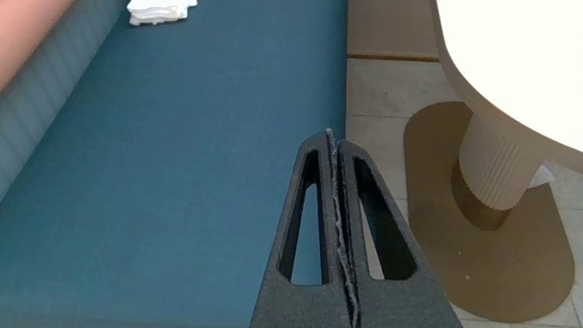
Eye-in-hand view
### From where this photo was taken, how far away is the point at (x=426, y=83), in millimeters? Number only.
1538

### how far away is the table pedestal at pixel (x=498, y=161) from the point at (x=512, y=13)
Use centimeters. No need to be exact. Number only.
54

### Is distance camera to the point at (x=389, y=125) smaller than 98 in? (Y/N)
Y

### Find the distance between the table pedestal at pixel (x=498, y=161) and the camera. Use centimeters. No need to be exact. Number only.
93

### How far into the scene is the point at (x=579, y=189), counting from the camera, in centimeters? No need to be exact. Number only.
121

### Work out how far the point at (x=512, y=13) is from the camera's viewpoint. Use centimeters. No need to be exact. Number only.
46

